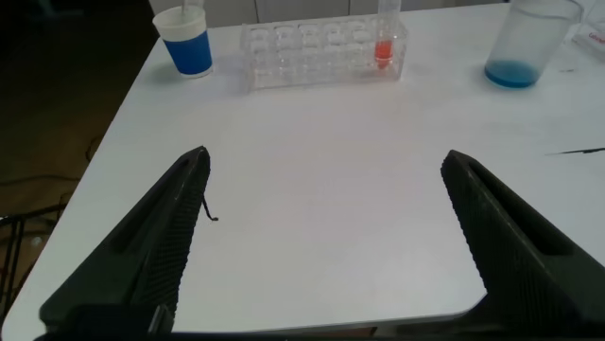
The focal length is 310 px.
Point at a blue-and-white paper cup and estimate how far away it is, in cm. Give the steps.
Pixel: (181, 26)
Edges: (165, 45), (207, 38)
Size in pixels = sqrt((207 - 165)^2 + (45 - 38)^2) = 43 px
Actual size ≈ 6.4 cm
Distance = focal length * actual size / size in pixels = 310 * 6.4 / 43 = 46.1 cm
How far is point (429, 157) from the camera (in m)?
0.363
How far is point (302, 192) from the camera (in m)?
0.341
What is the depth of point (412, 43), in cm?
54.1
